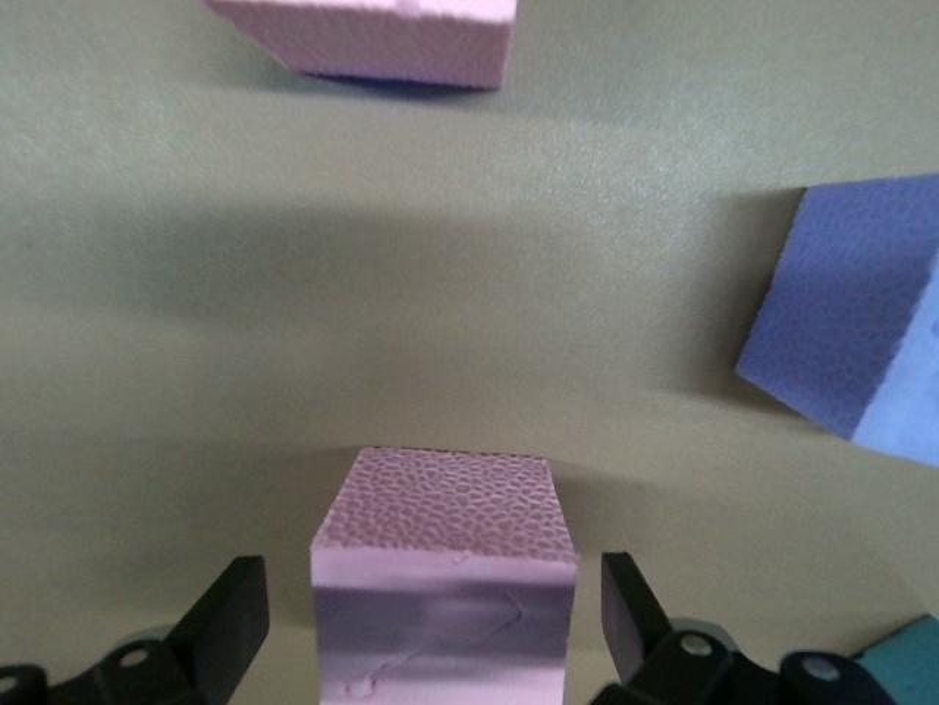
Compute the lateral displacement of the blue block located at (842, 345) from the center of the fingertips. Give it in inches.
Right: 3.8 inches.

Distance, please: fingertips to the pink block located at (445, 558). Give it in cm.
4.0 centimetres.

